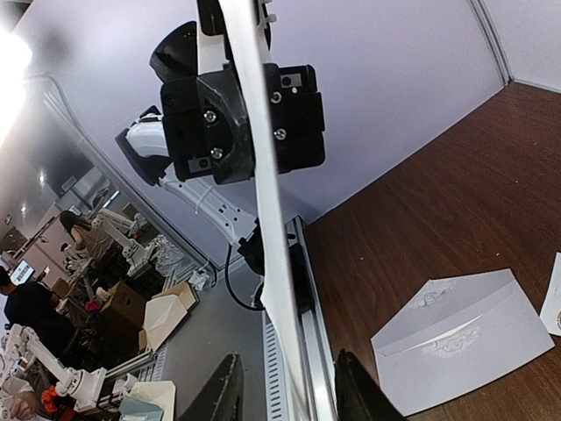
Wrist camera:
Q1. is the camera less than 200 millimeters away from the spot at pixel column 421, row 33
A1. no

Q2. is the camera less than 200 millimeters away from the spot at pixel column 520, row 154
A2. no

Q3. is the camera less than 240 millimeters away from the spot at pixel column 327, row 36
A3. no

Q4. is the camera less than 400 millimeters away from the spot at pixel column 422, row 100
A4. no

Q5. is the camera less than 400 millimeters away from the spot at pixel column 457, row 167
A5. no

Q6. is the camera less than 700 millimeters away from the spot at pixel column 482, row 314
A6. yes

